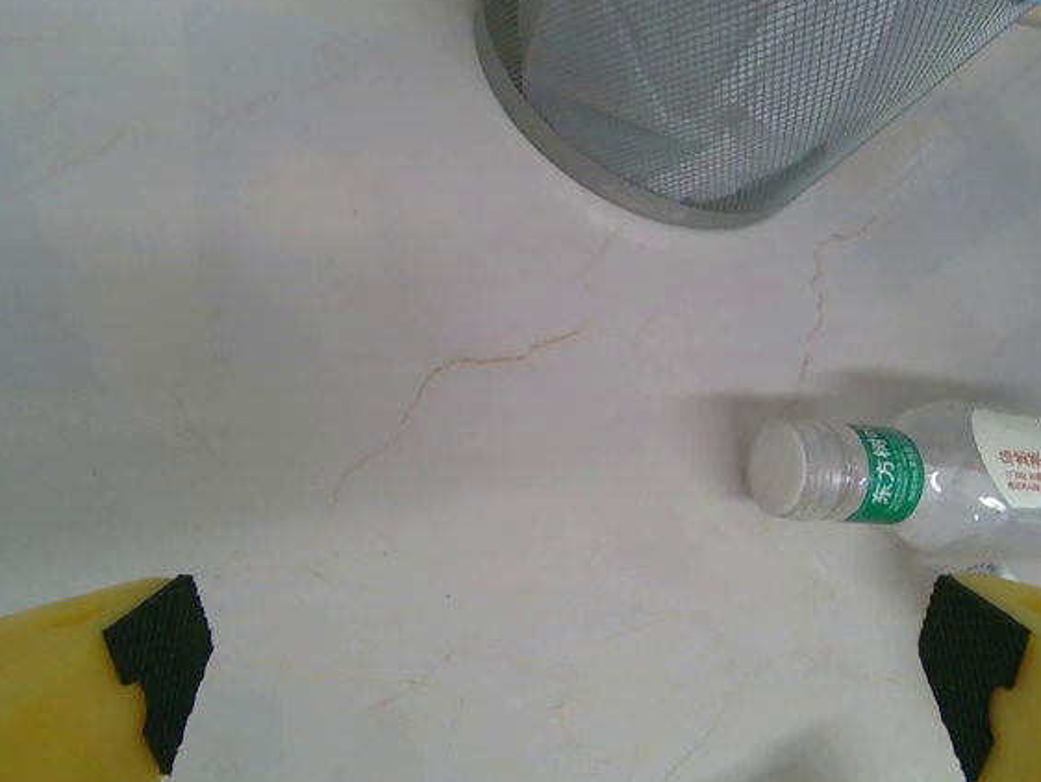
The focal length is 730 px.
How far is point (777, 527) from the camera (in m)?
0.312
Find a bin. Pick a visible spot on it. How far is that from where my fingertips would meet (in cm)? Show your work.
Where the fingertips would meet: pixel (559, 613), depth ≈ 9.4 cm
Bin: pixel (732, 84), depth ≈ 28.9 cm
Forward = object depth - fingertip depth = 28.9 - 9.4 = 19.5 cm
Right of the fingertips ≈ 7.2 cm
Down from the fingertips ≈ -13.7 cm
Distance = √(forward² + right² + down²) = √(19.5² + 7.2² + (-13.7)²) = 24.9 cm
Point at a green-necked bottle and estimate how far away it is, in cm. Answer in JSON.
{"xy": [917, 479], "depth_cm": 28.7}
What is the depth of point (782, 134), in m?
0.314
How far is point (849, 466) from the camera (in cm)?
28.0
